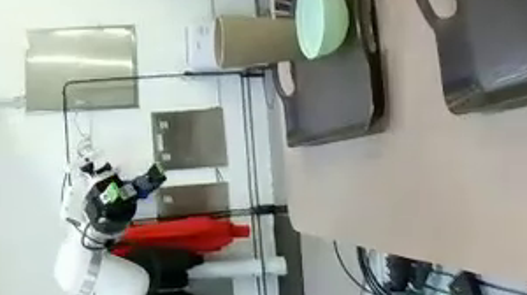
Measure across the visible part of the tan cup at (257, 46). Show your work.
True span ≈ 7.1 cm
Edges: (257, 18), (257, 64)
Span in pixels = 64 − 18 = 46 px
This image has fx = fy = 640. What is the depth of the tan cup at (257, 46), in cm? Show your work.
Distance from the camera = focal length × true span / span in pixels = 640 × 7.1 / 46 = 98.8 cm
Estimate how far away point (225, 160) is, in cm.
440.6
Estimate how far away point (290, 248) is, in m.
4.32
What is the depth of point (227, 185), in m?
4.41
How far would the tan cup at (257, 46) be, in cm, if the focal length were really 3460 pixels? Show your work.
Distance from the camera = focal length × true span / span in pixels = 3460 × 7.1 / 46 = 534.0 cm
